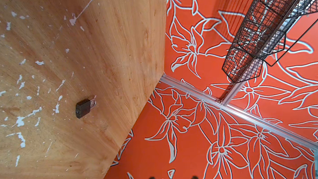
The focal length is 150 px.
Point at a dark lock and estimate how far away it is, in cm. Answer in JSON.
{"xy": [84, 108], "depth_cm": 32.3}
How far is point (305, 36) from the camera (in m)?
0.46
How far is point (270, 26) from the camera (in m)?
0.47
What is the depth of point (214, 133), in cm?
82.1
